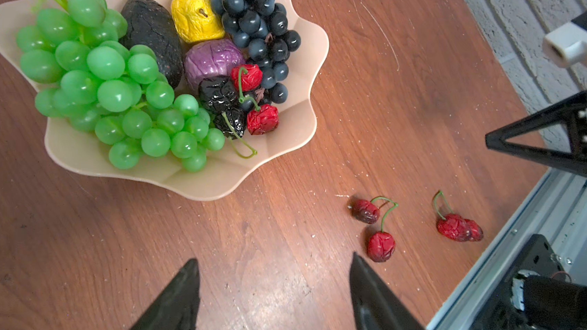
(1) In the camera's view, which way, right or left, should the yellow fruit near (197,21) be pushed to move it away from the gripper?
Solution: left
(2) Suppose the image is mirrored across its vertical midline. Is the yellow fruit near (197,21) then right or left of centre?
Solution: right
